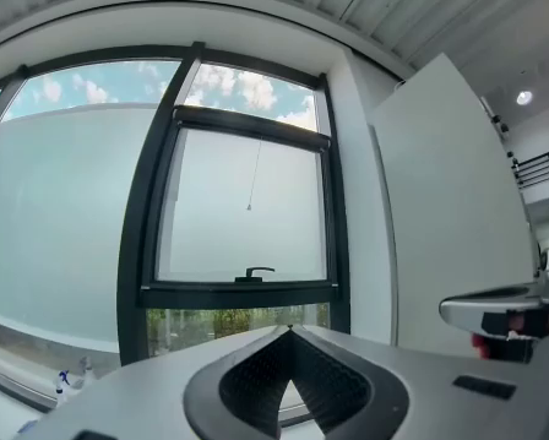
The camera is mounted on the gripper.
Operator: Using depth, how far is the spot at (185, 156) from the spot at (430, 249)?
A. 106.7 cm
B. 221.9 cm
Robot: A
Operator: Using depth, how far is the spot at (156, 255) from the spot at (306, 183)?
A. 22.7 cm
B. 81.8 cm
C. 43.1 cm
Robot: B
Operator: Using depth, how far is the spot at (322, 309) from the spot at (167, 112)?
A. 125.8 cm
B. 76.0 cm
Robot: A
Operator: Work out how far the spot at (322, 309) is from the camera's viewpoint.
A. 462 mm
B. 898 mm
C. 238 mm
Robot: B
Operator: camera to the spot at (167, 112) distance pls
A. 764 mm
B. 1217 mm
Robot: A
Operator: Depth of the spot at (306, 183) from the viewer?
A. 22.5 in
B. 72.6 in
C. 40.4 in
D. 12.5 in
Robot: C
